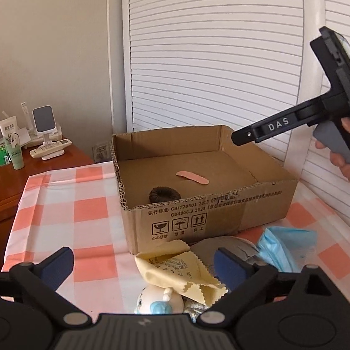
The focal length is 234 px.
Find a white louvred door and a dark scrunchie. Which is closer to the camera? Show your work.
White louvred door: pixel (209, 63), depth ≈ 58.9 cm
Dark scrunchie: pixel (164, 195), depth ≈ 35.0 cm
Depths: 35.0 < 58.9
Answer: dark scrunchie
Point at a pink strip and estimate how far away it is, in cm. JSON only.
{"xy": [192, 176], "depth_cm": 40.9}
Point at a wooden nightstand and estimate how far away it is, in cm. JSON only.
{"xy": [0, 185], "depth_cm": 55.3}
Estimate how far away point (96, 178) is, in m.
0.451
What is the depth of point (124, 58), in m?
0.901
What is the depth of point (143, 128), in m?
1.001
